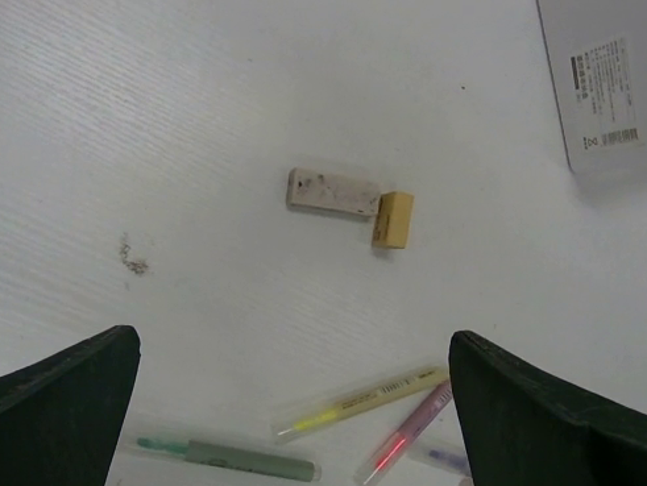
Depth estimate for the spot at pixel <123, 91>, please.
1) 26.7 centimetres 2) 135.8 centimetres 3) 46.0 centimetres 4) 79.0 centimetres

1

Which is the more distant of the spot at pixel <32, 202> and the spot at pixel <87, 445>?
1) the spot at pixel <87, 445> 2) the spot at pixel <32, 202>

2

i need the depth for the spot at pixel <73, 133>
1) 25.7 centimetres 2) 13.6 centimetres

1

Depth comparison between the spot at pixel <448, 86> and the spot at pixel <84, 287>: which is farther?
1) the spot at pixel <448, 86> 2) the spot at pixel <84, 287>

1

